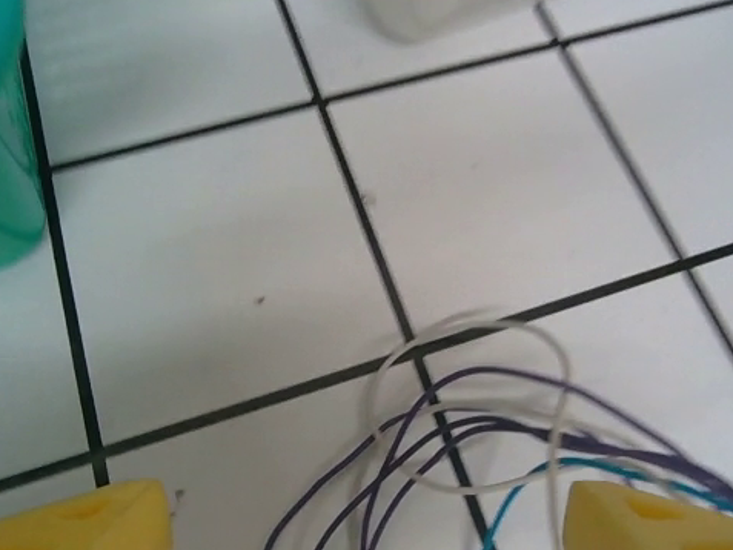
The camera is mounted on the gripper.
What's the 3D distance the spot at 289,536 to the spot at 424,180? (in centimeters)
They're about 12.4 cm apart.
How far from the spot at 240,260 is the spot at 407,527? (in centimeters)
It's about 9.8 cm.
Compute the depth of the spot at 547,51 in camera coordinates. (in centimeters)
Depth: 24.1 cm.
the depth at the spot at 581,177? (in centimeters)
Estimated at 22.0 cm.
Depth of the spot at 175,501 from the viewer? (in centimeters)
Approximately 17.1 cm.
How far away does the spot at 407,527 sit from the point where this was shot? (in centimeters)
17.2 cm or so.
